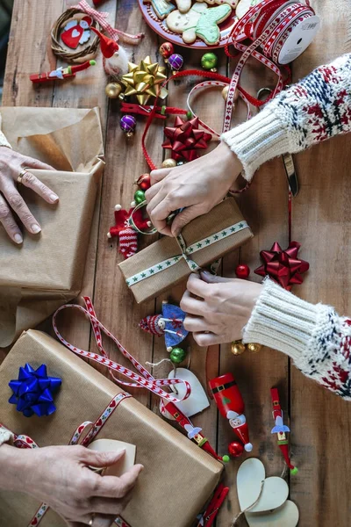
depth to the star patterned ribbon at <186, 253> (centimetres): 104.8
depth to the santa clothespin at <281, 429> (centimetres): 101.5
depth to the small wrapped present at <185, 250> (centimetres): 104.8
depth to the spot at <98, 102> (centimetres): 116.2
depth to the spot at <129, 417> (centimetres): 102.2
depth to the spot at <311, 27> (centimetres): 104.4
